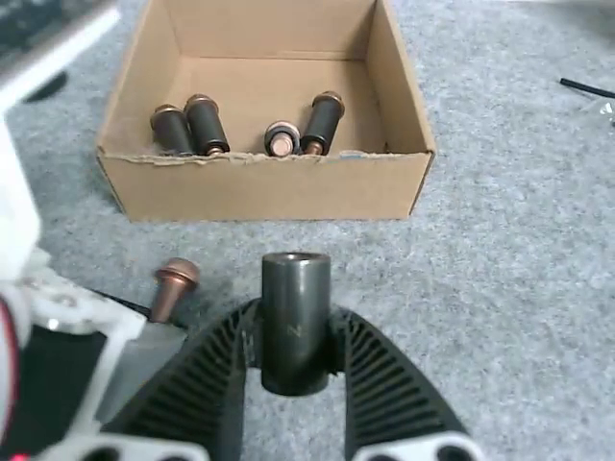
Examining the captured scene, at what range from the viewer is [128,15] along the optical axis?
357 millimetres

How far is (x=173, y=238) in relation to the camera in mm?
225

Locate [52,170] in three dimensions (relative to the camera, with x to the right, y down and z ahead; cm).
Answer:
(-15.1, -3.4, 24.6)

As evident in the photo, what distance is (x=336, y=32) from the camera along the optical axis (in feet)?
1.05

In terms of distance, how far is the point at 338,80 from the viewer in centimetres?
32.2

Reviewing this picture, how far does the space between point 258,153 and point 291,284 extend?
167mm

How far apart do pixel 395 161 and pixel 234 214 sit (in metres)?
0.09

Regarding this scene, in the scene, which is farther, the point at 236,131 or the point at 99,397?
the point at 236,131

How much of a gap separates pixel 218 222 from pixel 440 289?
121 mm

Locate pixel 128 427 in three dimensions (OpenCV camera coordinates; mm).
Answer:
(-34, 34, 76)

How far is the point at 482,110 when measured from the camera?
1.035 ft

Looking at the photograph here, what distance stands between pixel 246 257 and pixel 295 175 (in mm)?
49

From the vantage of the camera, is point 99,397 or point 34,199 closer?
point 99,397

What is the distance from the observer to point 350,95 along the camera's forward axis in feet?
1.02

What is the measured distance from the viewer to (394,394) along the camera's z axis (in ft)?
0.29

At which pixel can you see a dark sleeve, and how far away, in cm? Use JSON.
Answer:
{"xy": [295, 317], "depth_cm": 11.6}

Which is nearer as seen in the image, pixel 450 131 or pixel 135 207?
pixel 135 207

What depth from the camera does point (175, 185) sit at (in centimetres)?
21.5
